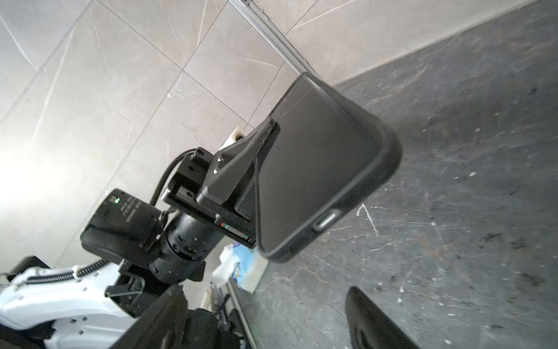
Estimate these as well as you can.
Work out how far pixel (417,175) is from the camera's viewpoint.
Depth: 34.5 cm.

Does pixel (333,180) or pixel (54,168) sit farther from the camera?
Pixel (54,168) sits farther back.

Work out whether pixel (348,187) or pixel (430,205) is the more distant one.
Pixel (430,205) is the farther one.

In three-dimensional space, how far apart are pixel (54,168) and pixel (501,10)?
Around 100.0 cm, point to point.

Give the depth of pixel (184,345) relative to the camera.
Depth: 7.8 cm.

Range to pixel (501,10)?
The depth is 38.3 cm.

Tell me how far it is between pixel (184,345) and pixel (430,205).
About 34.0 cm apart.

